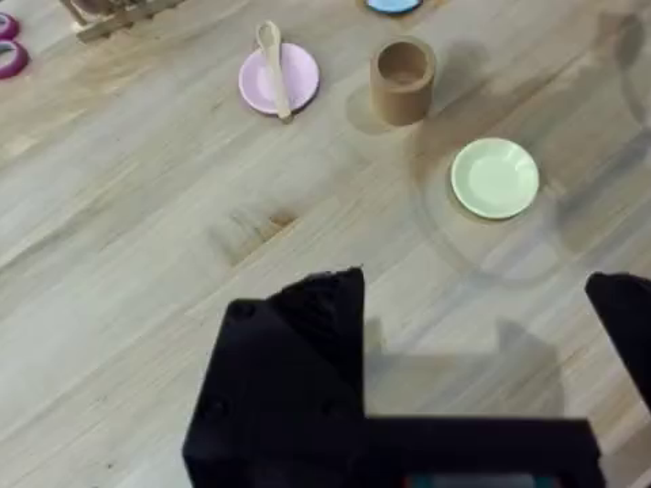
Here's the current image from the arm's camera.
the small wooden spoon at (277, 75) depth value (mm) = 496
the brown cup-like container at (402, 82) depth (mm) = 464
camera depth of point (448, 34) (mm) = 501
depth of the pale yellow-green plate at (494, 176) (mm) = 450
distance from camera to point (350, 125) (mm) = 484
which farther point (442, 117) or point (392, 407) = point (442, 117)
